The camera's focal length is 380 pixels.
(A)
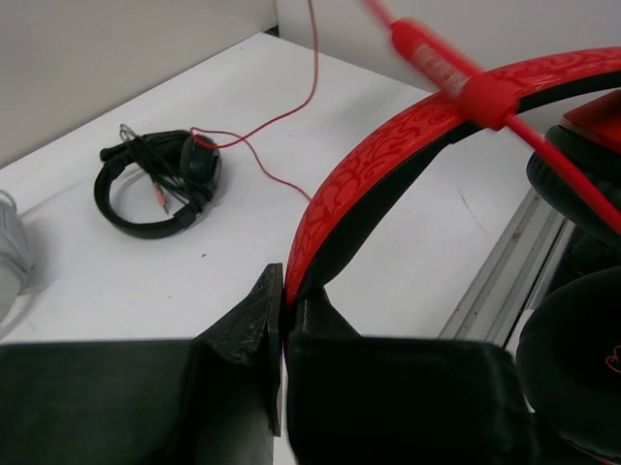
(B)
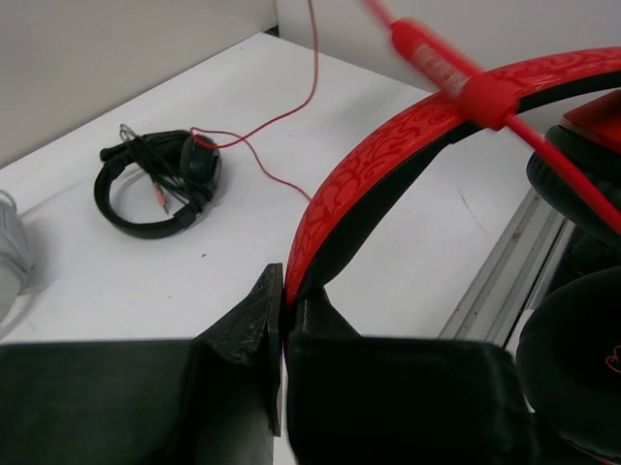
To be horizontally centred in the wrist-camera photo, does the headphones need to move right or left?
Right
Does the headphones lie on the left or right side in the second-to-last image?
Left
